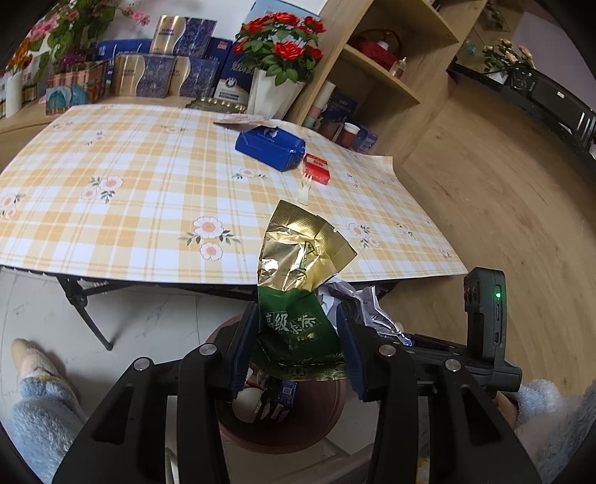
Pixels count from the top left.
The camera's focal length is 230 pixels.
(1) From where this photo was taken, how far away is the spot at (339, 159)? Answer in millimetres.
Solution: 669 millimetres
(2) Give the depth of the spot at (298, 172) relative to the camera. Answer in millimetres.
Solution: 482 millimetres
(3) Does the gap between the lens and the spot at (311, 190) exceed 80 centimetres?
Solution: no
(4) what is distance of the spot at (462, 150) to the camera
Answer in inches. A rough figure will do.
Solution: 26 inches
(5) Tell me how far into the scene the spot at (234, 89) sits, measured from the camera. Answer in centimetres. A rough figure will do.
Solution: 74 centimetres
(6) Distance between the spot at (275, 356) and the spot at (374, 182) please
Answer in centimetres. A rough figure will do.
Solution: 67 centimetres
